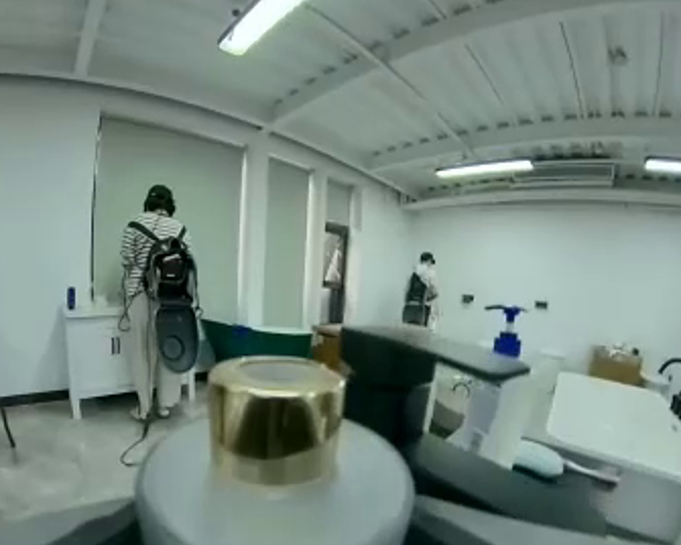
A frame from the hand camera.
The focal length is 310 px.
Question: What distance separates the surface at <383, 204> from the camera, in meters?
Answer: around 4.923 m

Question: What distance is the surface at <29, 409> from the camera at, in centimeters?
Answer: around 128.7 cm

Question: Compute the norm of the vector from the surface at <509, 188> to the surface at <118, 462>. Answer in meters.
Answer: around 5.163 m

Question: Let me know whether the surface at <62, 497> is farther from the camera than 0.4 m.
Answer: yes

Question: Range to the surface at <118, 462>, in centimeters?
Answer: around 105.9 cm

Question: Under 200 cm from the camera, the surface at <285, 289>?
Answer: no

